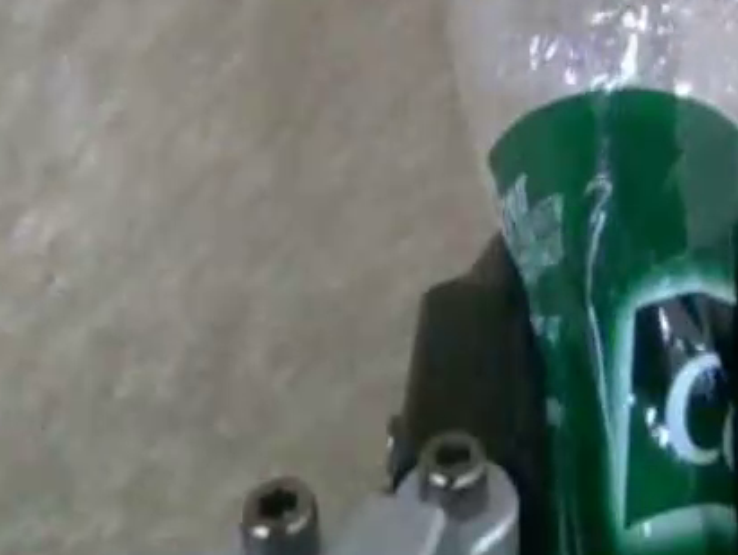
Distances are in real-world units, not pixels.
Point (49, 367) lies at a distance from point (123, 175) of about 3 centimeters.
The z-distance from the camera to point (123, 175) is 18 centimeters.
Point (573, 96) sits 11 centimeters from the camera.
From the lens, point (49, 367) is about 17 centimeters away.
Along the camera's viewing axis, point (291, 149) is 18 centimeters out.
